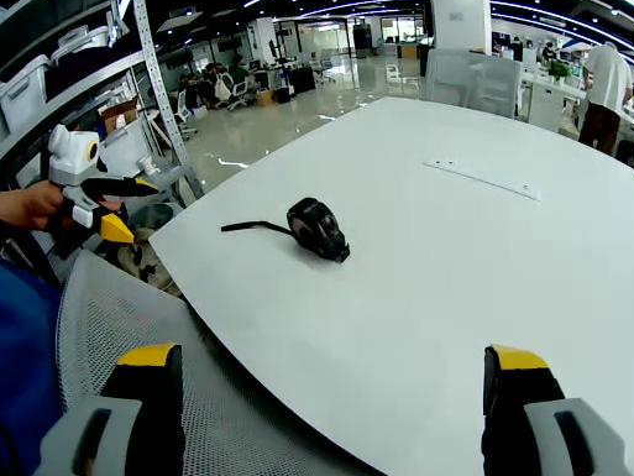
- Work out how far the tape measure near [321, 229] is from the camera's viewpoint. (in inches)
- Around 15.1 in.
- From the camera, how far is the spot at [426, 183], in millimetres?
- Around 526 mm.
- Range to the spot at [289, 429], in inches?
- Around 9.9 in.
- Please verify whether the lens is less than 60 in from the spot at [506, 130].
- Yes.
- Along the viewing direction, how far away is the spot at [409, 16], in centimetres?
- Around 443.5 cm.
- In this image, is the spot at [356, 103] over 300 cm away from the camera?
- Yes.
